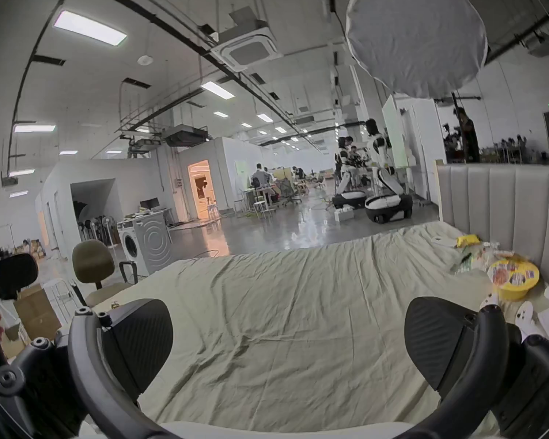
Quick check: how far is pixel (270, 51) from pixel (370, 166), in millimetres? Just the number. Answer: 2682
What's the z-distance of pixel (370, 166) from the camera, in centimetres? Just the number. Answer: 275.2
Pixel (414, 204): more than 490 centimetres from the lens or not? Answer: nope
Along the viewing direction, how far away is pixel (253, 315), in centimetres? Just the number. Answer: 70.0
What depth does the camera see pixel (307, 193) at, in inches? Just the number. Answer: 276.7
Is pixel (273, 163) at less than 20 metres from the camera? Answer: yep
